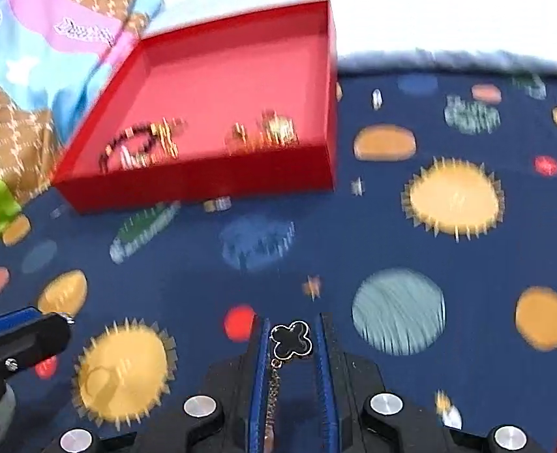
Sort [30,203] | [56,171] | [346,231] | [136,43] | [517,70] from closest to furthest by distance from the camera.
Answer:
[346,231] → [56,171] → [517,70] → [30,203] → [136,43]

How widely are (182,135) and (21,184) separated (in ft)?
0.708

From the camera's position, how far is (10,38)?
0.481 m

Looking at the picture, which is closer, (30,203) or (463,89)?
(463,89)

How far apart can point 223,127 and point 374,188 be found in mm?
160

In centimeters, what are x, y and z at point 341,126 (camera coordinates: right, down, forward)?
(5.5, -8.8, 34.4)

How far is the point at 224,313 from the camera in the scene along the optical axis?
230mm

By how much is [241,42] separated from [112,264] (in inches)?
11.90

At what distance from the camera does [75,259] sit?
0.296 metres

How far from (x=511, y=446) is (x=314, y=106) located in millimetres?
328

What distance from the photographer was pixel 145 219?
31.1 centimetres

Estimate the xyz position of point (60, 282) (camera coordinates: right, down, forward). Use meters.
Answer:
(-0.169, 0.043, 0.280)

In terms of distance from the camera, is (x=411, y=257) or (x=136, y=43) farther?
(x=136, y=43)

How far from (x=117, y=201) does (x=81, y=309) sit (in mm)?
104

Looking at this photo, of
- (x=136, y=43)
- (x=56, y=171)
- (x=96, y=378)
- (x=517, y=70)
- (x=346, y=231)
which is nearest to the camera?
(x=96, y=378)

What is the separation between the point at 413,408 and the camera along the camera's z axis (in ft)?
0.242

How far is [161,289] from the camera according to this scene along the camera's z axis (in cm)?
25.4

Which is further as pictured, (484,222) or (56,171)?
(56,171)

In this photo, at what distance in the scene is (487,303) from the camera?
0.192 m

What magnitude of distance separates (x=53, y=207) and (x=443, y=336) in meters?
0.366

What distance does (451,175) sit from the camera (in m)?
0.269

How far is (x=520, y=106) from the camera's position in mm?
321

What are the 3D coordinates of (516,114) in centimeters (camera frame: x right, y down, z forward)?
(21.6, -10.3, 31.2)
